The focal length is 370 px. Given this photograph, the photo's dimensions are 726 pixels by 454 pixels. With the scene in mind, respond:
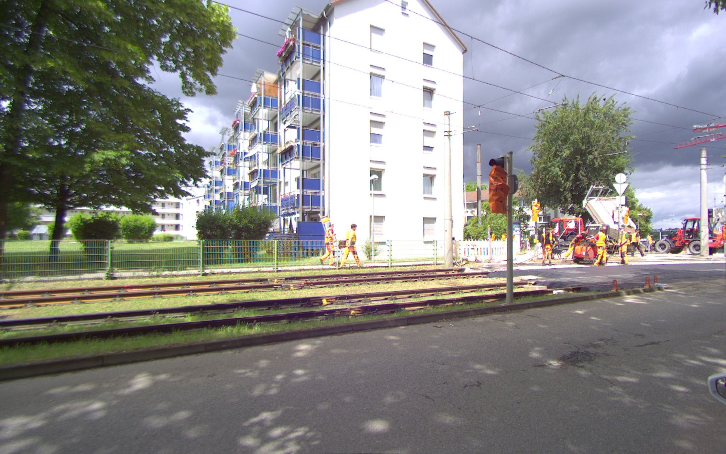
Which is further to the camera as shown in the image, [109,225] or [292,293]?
[109,225]

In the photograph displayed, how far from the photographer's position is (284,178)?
28762 mm

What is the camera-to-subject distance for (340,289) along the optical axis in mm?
10307

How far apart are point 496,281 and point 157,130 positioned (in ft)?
48.3

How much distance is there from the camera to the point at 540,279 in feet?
39.6

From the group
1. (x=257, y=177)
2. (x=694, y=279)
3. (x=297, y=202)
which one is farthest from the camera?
(x=257, y=177)

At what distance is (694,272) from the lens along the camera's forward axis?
46.3 ft

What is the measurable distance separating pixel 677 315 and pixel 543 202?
4689cm

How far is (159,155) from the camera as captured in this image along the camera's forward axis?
50.0ft

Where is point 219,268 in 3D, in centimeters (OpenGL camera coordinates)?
(-492, -127, -1255)

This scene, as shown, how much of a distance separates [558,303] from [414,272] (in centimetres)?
559

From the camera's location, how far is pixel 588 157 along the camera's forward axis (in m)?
45.7

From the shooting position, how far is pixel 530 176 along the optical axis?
53.5 m

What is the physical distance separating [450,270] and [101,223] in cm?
1395

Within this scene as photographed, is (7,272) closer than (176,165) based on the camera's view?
Yes

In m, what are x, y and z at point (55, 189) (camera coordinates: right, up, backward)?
(-11.57, 1.44, -13.85)

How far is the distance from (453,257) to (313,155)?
9.88 metres

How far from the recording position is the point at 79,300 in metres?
8.01

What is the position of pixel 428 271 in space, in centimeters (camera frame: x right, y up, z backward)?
(252, -159, -1490)

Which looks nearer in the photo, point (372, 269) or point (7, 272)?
point (7, 272)

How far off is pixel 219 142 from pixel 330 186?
2908cm

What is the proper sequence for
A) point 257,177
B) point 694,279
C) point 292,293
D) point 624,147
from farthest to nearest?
point 624,147 > point 257,177 > point 694,279 > point 292,293

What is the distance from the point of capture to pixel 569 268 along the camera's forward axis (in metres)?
15.1
